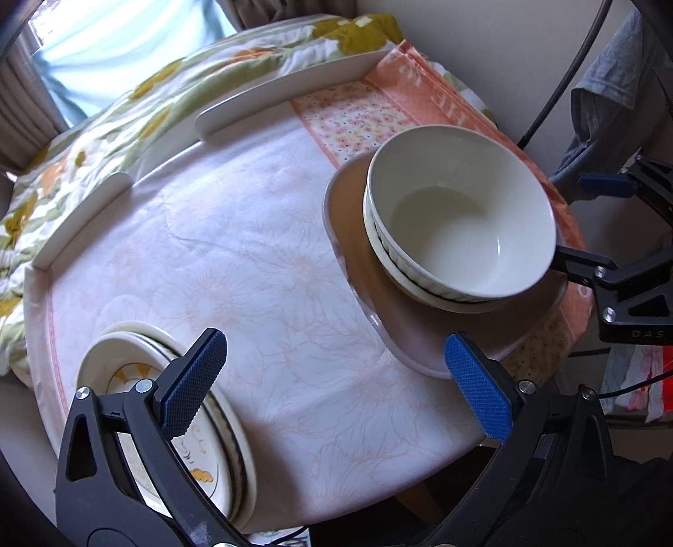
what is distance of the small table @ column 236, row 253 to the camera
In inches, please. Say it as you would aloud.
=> Eight inches
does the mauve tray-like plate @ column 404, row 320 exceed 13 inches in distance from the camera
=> Nope
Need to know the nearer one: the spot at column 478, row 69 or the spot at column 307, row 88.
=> The spot at column 307, row 88
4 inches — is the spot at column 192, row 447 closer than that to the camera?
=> Nope
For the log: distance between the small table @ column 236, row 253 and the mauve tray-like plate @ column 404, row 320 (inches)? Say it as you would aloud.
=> Six inches
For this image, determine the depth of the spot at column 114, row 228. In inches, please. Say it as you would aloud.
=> Nine inches
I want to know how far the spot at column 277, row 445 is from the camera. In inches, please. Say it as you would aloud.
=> Six inches
